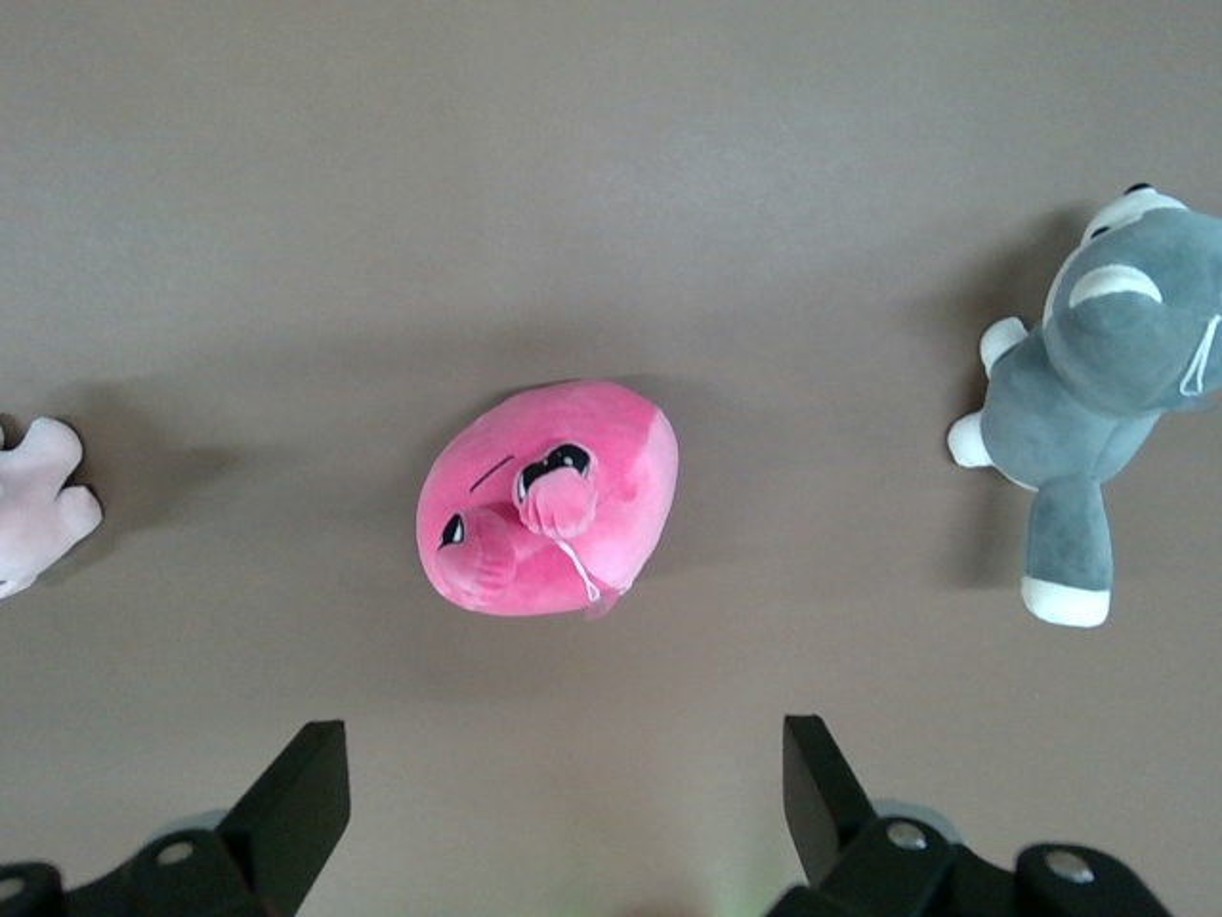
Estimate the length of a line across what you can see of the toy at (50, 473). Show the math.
Actual size ~ 11.0 cm
Opposite edges: (50, 419), (50, 564)
Apparent size = 564 - 419 = 145 px
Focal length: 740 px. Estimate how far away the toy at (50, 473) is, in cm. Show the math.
Depth = focal length * actual size / apparent size = 740 * 11.0 / 145 = 56.1 cm
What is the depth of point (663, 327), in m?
0.544
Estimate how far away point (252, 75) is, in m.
0.502
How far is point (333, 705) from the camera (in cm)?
63.3
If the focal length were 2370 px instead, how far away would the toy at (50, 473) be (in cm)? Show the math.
Depth = focal length * actual size / apparent size = 2370 * 11.0 / 145 = 179.8 cm
